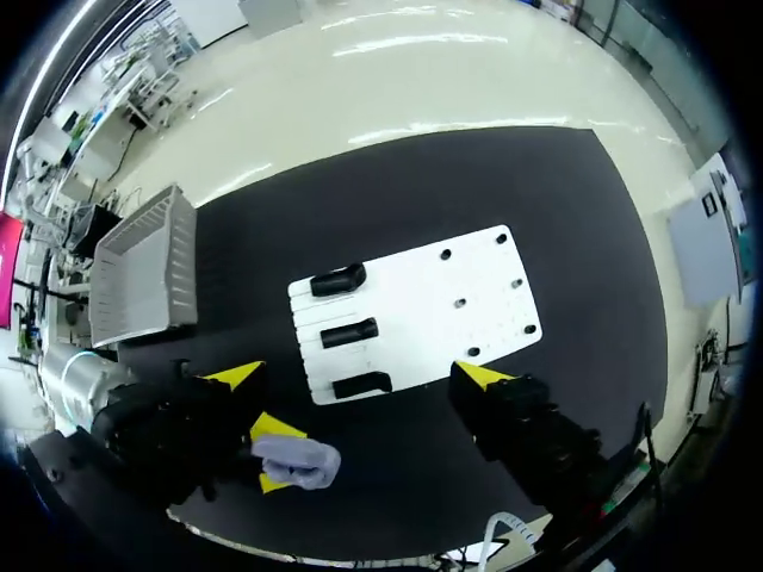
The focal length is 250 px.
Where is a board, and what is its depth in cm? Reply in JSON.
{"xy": [416, 298], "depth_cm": 29.0}
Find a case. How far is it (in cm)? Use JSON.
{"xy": [297, 464], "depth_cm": 10.8}
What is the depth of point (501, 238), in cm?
28.4
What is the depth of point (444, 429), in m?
0.254
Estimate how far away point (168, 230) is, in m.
0.279
